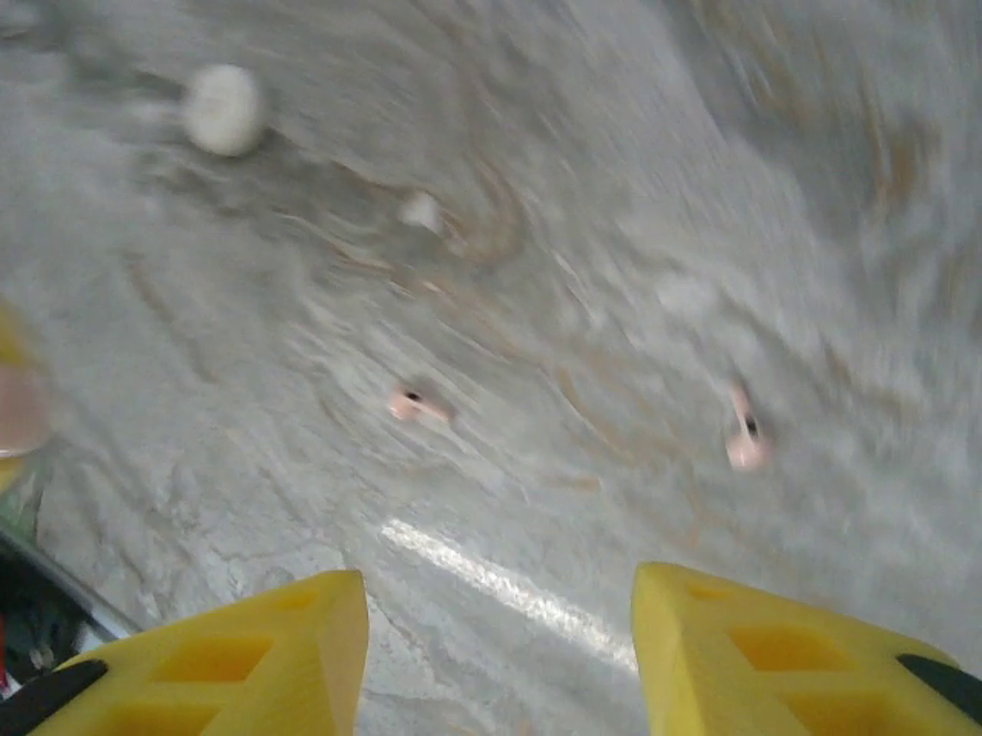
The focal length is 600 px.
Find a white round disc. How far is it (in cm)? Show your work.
Pixel: (224, 108)
Endpoints: (224, 65), (224, 157)
Size in the image = 157 - 65 = 92 px
Physical size ≈ 5.0 cm
Depth = focal length * physical size / size in the image = 600 * 5.0 / 92 = 32.6 cm
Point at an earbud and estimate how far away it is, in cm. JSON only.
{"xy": [415, 405], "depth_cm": 28.7}
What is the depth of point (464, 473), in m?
0.282
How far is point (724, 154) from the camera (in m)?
0.238
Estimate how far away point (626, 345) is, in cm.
25.2
